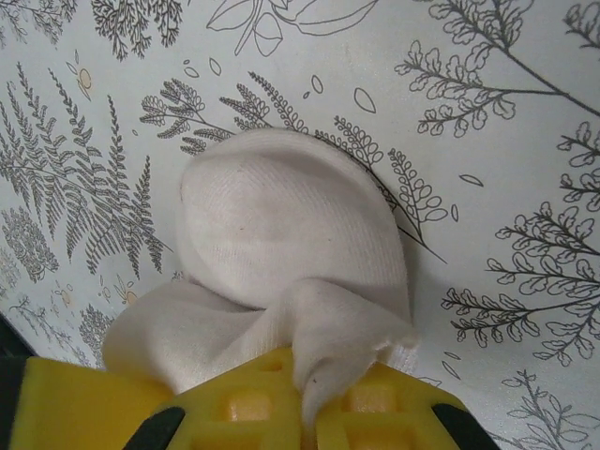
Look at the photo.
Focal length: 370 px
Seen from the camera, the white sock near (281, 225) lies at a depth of 9.4 cm.
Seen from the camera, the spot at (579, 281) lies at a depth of 7.1 cm.
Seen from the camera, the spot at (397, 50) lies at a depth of 7.6 cm.
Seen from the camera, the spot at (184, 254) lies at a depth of 12.7 cm.
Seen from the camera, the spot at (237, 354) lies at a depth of 9.5 cm.
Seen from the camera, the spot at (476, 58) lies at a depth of 6.9 cm.
